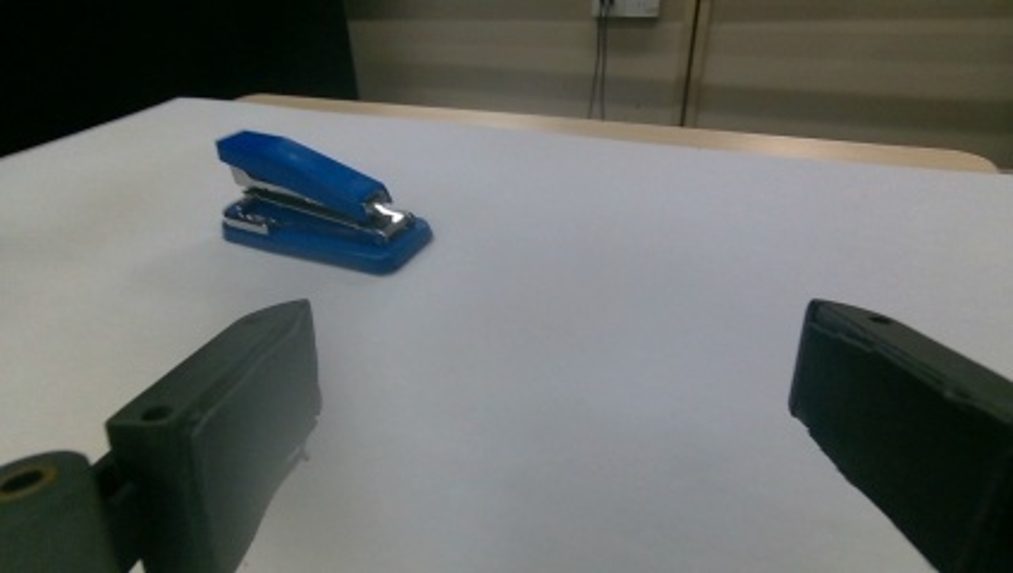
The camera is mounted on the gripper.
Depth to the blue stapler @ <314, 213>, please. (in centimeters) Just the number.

29.6

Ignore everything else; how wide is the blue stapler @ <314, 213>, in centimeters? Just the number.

5.8

